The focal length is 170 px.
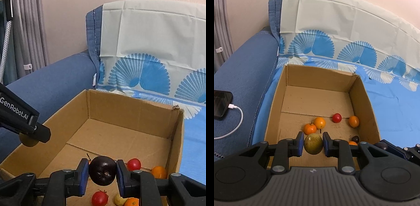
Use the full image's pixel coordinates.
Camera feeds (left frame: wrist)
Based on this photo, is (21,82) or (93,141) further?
(21,82)

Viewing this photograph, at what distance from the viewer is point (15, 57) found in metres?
0.865

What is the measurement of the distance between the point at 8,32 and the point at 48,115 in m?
0.534

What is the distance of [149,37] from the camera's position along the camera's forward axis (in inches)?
26.02

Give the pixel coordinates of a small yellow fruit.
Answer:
(119, 200)

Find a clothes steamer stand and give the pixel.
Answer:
[8,13]

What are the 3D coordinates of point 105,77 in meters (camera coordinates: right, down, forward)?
(0.012, -0.111, 0.766)

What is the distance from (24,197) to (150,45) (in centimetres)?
70.4

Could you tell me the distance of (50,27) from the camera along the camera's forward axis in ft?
3.427

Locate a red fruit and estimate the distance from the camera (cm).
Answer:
[99, 199], 28.5 cm

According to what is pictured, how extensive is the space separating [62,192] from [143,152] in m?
0.383

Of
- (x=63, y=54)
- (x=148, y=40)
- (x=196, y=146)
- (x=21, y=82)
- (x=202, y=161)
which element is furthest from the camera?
(x=63, y=54)

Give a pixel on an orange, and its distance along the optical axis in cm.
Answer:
(131, 204), 26.2 cm

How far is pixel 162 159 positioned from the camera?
0.397 metres

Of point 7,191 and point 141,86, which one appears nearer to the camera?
point 7,191

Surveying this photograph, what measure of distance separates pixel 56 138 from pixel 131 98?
0.221 m

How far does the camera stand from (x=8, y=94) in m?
0.109

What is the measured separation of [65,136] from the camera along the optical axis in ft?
1.476

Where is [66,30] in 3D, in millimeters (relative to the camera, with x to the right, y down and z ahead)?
(-223, -457, 1009)

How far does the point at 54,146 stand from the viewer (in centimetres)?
40.5

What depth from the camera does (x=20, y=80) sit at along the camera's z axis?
535 millimetres

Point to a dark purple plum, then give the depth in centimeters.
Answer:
[103, 173], 12.1 centimeters
